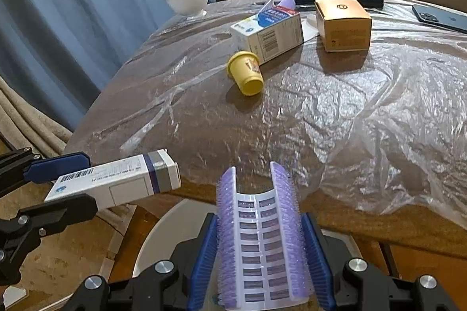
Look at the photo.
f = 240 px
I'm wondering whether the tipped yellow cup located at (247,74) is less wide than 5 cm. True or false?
True.
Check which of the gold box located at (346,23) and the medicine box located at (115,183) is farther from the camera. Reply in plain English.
Of the gold box located at (346,23) and the medicine box located at (115,183), the one sitting further away is the gold box.
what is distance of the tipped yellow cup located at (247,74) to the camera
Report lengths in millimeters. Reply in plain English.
The estimated depth of the tipped yellow cup located at (247,74) from the camera is 239 mm.
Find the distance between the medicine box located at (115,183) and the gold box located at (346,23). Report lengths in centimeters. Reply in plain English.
A straight line from the medicine box located at (115,183) to the gold box located at (346,23) would be 26.9 cm long.
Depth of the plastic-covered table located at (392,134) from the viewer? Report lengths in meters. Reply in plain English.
The plastic-covered table located at (392,134) lies at roughly 0.191 m from the camera.
